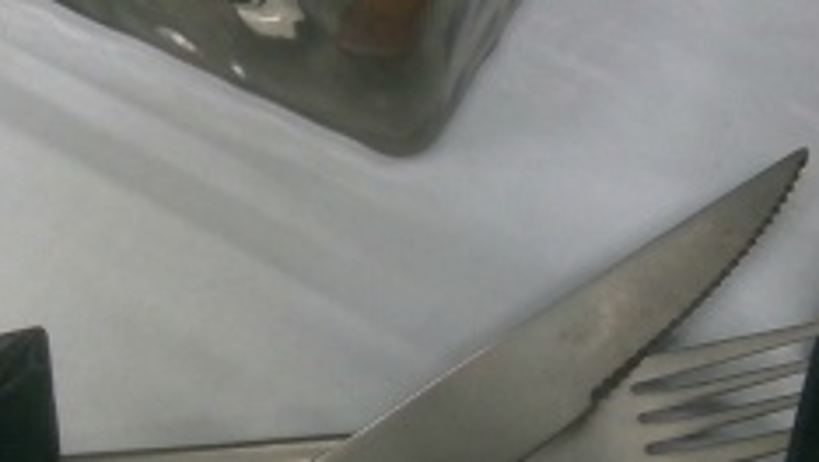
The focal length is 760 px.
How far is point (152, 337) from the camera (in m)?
0.154
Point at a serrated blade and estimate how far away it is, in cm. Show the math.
Location: (463, 432)
Opposite edges: (536, 318), (590, 399)
Size in the image = √((590 − 536)² + (399 − 318)²) = 97 px
True size ≈ 1.8 cm
Depth = focal length × true size / size in the image = 760 × 1.8 / 97 = 14.1 cm
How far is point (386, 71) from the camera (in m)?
0.142
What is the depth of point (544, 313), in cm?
14.5
